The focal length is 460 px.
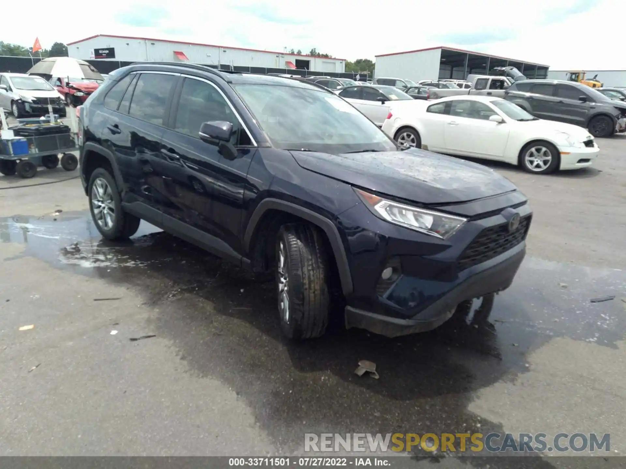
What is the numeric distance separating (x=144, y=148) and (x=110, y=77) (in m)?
1.47

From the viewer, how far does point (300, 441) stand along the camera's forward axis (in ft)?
7.99

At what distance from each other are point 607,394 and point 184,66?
13.9 feet

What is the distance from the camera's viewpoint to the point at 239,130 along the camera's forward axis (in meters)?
3.50

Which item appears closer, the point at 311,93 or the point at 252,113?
the point at 252,113

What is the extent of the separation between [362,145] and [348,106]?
2.92ft

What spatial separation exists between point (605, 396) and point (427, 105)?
9.45 meters

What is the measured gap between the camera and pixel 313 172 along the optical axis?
3.03m

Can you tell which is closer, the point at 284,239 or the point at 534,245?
the point at 284,239

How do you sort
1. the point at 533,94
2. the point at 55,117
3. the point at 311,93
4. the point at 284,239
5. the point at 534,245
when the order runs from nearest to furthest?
the point at 284,239 < the point at 311,93 < the point at 534,245 < the point at 55,117 < the point at 533,94

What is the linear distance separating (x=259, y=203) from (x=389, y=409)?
5.26ft

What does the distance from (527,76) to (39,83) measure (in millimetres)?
60361

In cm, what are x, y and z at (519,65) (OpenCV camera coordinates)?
(2768, -2273, 6134)

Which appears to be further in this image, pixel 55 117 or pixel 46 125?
pixel 55 117

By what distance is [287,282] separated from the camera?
3.03 m

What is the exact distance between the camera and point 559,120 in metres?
15.3

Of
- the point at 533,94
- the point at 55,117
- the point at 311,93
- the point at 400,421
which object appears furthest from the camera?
the point at 533,94

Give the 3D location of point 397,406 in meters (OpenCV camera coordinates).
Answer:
(0.50, 1.02, 2.71)

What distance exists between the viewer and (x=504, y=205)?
3023 mm

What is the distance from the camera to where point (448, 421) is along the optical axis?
2.61 m

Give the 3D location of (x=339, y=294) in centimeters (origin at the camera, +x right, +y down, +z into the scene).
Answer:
(18, 42, 319)

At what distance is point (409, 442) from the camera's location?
2.45 m

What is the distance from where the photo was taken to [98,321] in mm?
3576
